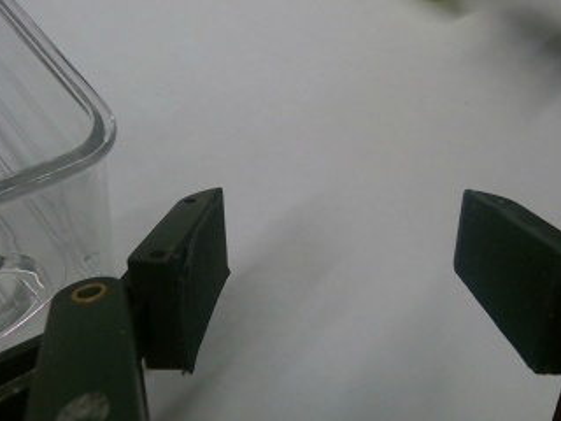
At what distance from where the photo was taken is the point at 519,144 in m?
0.23

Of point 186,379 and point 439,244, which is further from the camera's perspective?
point 439,244

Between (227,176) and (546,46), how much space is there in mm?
340

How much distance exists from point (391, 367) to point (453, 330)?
1.35 inches

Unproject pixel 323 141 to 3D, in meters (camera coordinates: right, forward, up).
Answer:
(0.021, 0.186, 0.034)

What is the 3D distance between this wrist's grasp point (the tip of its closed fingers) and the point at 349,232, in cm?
5.1

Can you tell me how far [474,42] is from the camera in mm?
290

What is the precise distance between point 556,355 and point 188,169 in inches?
5.23

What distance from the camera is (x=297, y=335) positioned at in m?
0.13

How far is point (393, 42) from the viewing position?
0.26m

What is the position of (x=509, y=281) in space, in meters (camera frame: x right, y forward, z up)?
(0.049, 0.078, -0.015)

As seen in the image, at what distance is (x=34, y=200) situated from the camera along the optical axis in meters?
0.13

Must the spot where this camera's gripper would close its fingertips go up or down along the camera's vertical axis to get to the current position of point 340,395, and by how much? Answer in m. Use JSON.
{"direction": "down", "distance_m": 0.055}

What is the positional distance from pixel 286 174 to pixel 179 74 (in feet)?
0.24

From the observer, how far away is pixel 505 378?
145mm

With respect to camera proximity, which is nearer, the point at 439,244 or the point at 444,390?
the point at 444,390

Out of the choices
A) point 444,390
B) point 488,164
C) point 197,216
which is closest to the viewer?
point 197,216

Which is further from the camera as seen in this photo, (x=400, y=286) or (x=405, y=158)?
(x=405, y=158)

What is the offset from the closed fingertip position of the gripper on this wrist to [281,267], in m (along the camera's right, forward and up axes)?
(-0.017, 0.032, -0.015)

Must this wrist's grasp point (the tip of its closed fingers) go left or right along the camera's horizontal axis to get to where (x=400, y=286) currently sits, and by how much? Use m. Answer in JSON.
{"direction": "right", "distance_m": 0.033}

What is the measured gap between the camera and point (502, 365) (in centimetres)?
14.7

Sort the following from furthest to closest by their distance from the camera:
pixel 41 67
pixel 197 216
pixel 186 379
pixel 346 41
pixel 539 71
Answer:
pixel 539 71, pixel 346 41, pixel 41 67, pixel 186 379, pixel 197 216

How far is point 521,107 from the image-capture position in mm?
258

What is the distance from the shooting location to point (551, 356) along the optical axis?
69 mm

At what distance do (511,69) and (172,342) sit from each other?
321 mm

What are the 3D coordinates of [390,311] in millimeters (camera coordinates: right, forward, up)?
(43, 147, -40)
